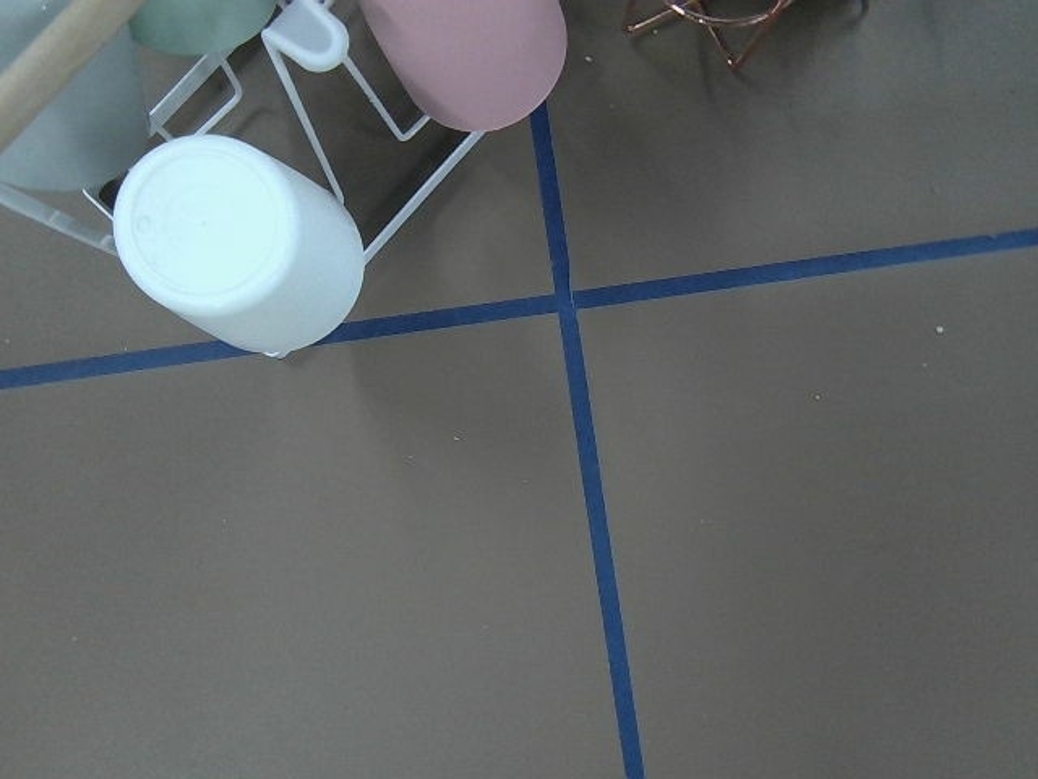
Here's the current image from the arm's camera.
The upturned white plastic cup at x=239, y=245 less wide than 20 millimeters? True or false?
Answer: false
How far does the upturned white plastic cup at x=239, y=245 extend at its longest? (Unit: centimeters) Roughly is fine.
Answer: 9 centimeters
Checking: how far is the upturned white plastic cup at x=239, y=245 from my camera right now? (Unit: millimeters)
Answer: 234 millimeters
